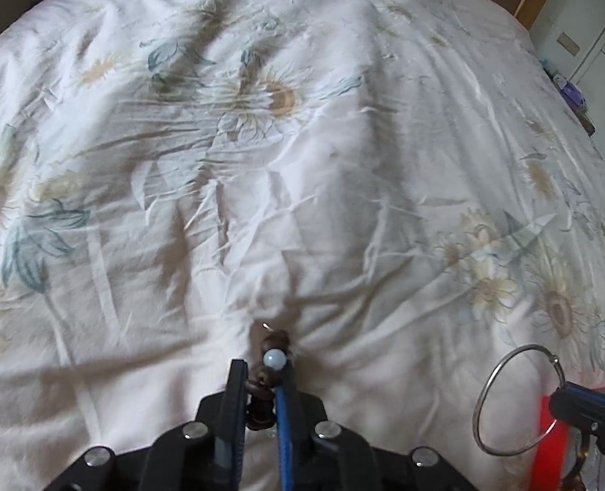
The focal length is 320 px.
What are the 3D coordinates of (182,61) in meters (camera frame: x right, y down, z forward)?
(-0.118, -0.199, 0.280)

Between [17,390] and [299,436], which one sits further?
[17,390]

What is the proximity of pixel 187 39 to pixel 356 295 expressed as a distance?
34.0 centimetres

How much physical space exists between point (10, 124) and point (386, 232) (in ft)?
1.30

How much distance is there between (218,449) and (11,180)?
0.29 metres

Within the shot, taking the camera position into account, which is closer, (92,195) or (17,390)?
(17,390)

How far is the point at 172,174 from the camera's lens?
215 millimetres

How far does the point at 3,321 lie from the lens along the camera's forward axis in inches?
4.97

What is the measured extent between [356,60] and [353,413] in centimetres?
34.8

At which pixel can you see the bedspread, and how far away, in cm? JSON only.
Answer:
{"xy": [214, 195], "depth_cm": 21.3}

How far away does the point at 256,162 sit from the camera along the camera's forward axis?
0.24 m

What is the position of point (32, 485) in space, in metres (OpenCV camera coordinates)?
(-0.153, 0.135, 0.092)

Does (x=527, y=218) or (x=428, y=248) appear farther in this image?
(x=527, y=218)

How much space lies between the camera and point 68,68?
0.915ft

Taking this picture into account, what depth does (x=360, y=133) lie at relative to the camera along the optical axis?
0.824ft

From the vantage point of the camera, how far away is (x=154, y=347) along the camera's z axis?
0.516ft

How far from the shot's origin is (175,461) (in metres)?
0.05

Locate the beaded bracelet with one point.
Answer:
(266, 381)

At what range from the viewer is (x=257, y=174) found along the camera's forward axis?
22.9 centimetres
